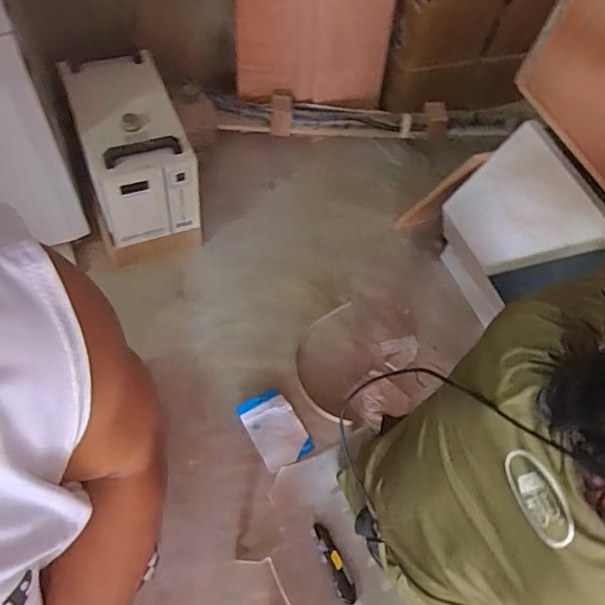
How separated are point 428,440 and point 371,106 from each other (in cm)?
172.8

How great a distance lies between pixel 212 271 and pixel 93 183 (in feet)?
1.753

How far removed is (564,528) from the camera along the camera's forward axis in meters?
0.533

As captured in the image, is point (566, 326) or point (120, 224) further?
point (120, 224)

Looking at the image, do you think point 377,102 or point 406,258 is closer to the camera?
point 406,258

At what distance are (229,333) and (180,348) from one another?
0.166 meters

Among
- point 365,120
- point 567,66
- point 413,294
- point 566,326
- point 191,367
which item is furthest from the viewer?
point 365,120

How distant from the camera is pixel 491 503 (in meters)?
0.614

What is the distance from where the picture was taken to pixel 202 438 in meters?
1.538

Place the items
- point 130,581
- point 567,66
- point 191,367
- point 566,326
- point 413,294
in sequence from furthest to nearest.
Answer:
point 413,294, point 191,367, point 567,66, point 566,326, point 130,581

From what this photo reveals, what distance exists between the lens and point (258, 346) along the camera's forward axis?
170.4 cm

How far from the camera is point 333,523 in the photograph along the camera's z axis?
1.059 m

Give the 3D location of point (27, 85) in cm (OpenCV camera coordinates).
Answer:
(-62.6, -49.3, 117.8)

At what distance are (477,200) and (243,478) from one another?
41.22 inches

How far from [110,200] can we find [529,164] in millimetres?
1149

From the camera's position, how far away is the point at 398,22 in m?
1.910

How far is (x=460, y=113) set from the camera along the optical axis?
6.637ft

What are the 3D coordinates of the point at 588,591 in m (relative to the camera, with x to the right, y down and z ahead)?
(0.292, 0.296, 0.532)

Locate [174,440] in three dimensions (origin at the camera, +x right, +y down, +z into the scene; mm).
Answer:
(-377, 406, 1522)

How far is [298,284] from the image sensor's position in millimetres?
1823

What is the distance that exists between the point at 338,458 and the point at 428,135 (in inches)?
56.93

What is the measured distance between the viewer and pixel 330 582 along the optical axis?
1.015m
